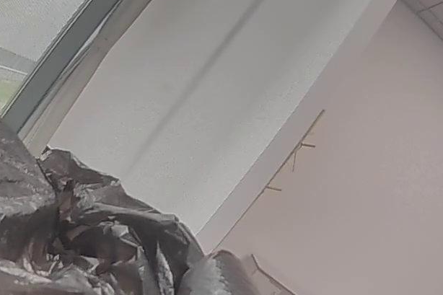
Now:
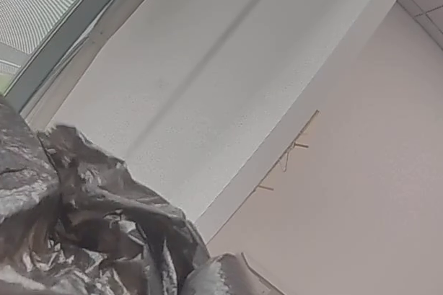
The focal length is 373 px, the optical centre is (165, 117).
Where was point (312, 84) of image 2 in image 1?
[317, 84]
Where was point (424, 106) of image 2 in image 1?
[430, 102]
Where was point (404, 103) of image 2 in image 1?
[410, 100]
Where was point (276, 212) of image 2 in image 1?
[285, 212]
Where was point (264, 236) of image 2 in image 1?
[273, 236]
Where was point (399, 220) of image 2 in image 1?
[408, 217]
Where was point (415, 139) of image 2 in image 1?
[421, 135]
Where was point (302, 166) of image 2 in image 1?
[309, 165]
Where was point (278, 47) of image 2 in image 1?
[282, 47]
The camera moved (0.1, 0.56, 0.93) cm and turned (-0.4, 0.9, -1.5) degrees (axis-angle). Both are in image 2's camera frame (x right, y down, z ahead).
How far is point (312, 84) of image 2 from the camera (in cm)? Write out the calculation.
In image 1: (317, 84)
Lens distortion: too large to triangulate
Estimated depth ~ 168.1 cm
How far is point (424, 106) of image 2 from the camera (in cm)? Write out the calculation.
In image 1: (430, 102)
Lens distortion: too large to triangulate
Estimated depth ~ 280.6 cm
